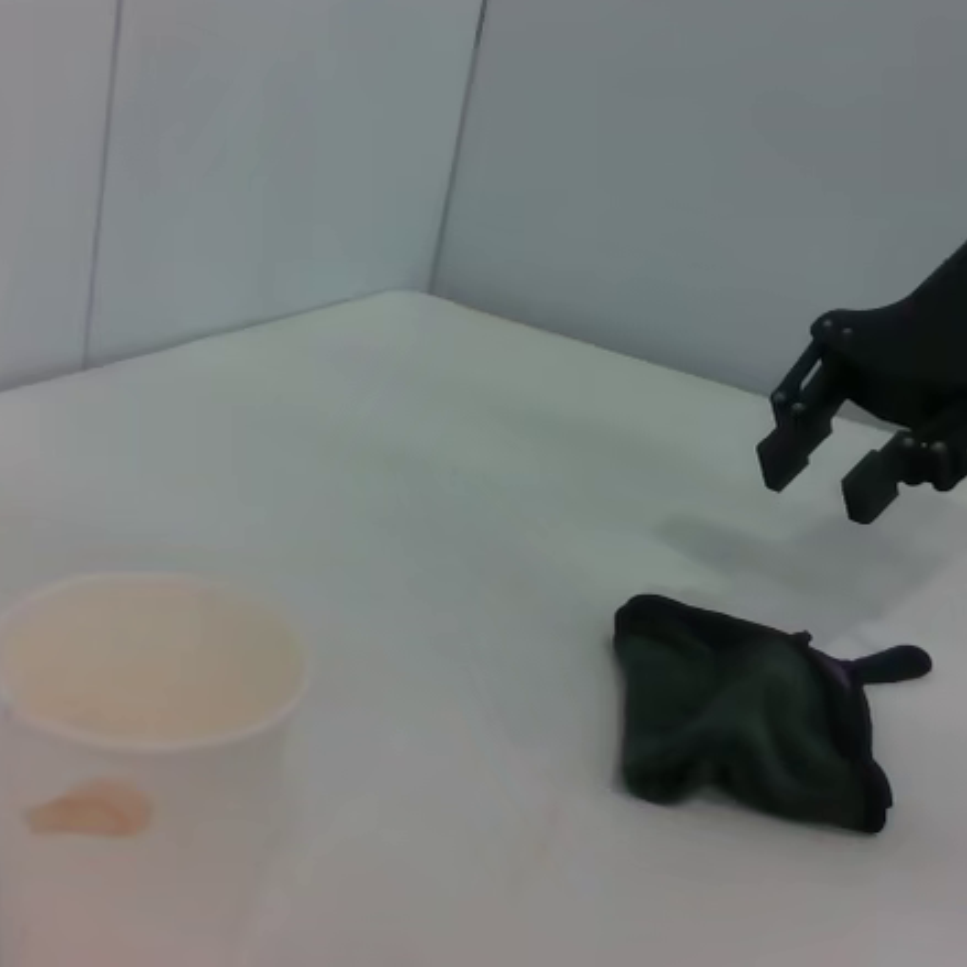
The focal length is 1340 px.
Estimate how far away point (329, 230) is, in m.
0.888
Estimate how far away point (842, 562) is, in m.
0.657
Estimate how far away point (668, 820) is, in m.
0.419
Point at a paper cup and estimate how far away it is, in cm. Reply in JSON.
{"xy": [148, 686], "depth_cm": 32.4}
